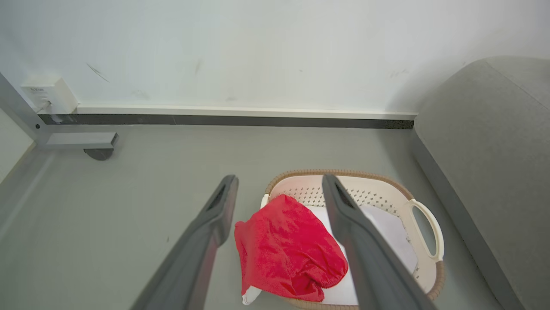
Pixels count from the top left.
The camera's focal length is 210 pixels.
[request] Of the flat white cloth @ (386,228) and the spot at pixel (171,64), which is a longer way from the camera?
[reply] The spot at pixel (171,64).
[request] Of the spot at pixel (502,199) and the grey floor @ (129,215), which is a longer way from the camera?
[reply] The grey floor @ (129,215).
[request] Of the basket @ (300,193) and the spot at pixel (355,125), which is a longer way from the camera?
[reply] The spot at pixel (355,125).
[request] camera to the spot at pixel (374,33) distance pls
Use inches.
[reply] Approximately 20.9 inches.
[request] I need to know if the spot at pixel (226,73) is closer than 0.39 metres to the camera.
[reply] No.
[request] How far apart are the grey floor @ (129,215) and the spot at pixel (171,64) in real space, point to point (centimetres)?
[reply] Approximately 40.5 centimetres.
